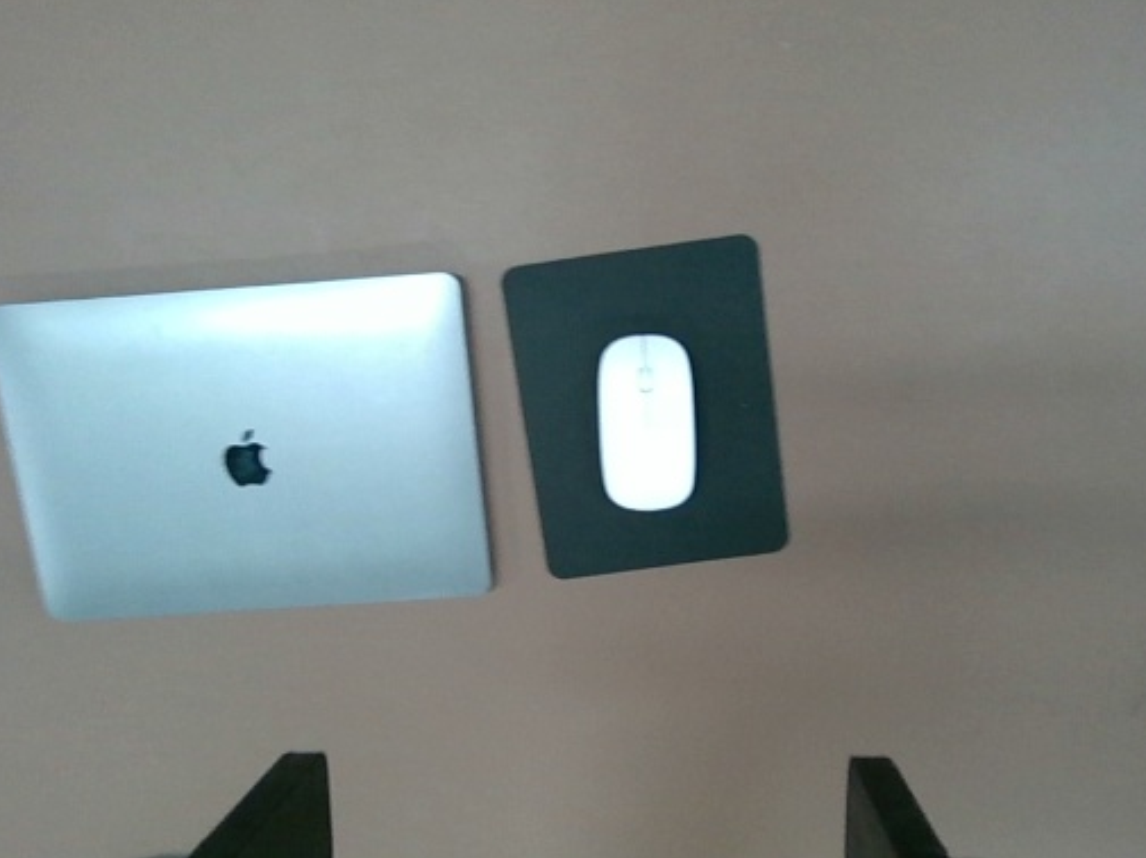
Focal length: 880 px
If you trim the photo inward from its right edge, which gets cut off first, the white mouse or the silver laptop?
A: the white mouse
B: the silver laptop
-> A
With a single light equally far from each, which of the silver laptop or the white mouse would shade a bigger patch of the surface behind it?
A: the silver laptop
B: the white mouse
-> A
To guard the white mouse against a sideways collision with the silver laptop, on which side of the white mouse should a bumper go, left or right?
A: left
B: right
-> A
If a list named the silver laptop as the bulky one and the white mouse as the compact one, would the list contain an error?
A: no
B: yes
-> A
